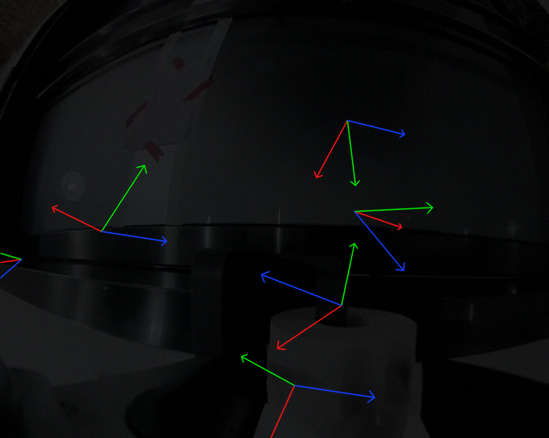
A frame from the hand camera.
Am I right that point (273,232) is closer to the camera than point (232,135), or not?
Yes
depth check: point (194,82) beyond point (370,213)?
Yes
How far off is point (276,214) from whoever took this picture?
~44.8 centimeters
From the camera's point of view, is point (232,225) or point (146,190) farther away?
Point (146,190)
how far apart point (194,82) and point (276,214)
~48.1 centimeters
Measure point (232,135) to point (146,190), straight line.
~26.4 centimeters
